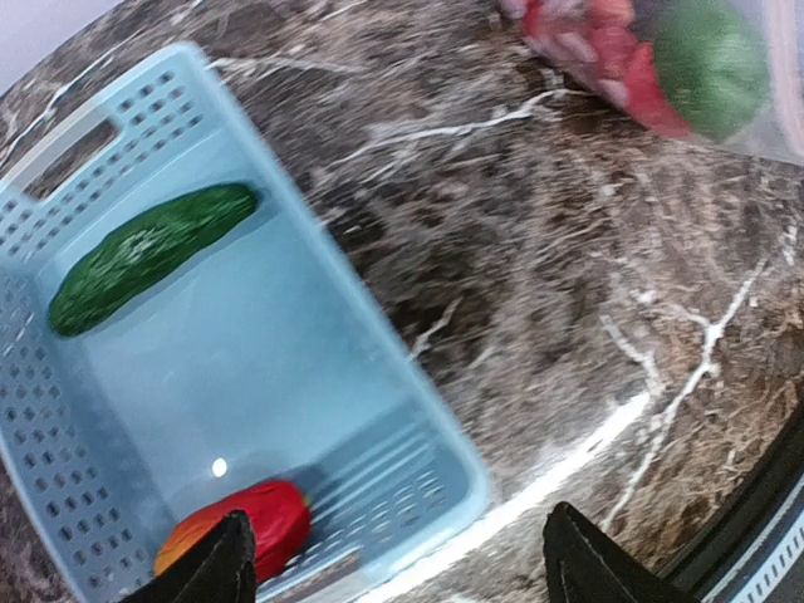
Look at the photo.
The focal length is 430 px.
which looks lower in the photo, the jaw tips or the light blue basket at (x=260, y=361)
The jaw tips.

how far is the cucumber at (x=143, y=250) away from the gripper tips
21.9 centimeters.

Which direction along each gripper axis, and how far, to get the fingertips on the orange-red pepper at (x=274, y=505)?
Left: 6.1 centimeters, down: 8.5 centimeters and forward: 7.4 centimeters.

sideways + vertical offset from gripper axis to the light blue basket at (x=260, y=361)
Left: 8.0 centimeters and down: 4.4 centimeters.

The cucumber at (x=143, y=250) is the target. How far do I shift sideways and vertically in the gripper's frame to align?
Left: 15.1 centimeters and up: 2.3 centimeters.

